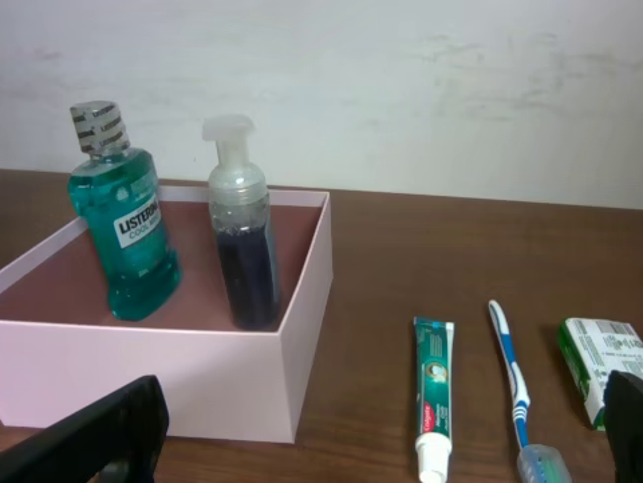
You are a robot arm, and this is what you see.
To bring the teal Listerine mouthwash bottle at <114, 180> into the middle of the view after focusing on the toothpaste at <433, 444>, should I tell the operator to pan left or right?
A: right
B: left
B

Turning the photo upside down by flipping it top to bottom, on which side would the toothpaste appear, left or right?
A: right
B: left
A

